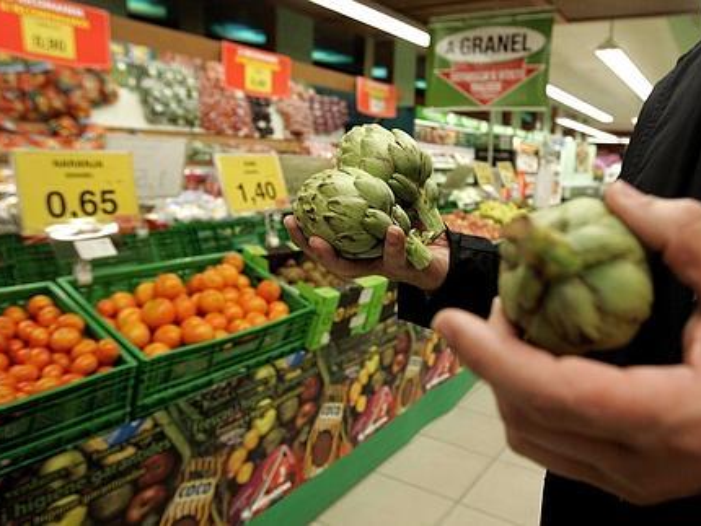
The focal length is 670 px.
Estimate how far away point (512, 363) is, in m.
0.42
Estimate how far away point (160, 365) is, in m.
1.01
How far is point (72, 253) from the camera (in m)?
1.15
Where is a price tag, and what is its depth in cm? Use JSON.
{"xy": [74, 186], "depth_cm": 110.8}
